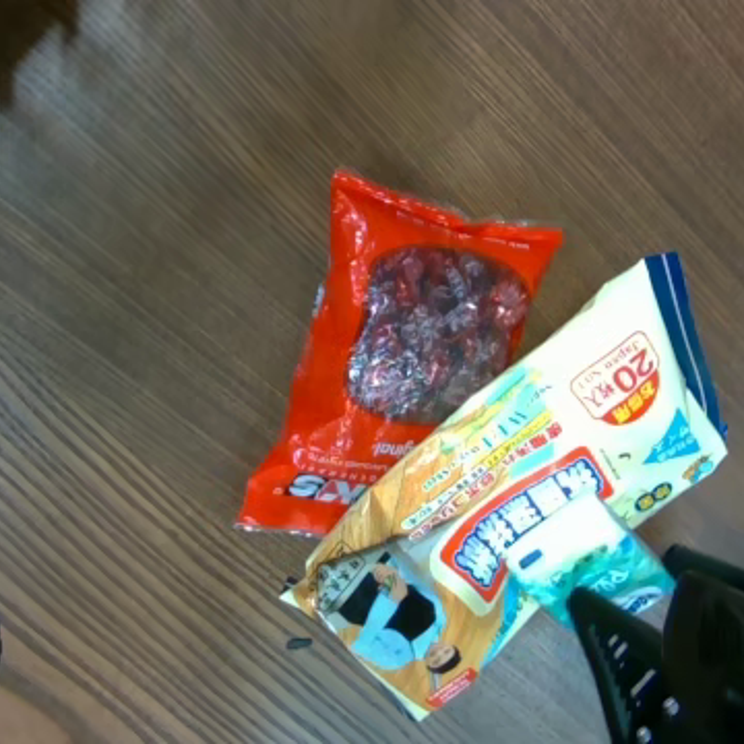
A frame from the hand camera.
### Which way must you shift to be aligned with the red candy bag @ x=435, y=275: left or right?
I'm going with right.

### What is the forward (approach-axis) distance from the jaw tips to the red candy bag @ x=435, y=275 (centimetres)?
19.6 cm along the approach axis.

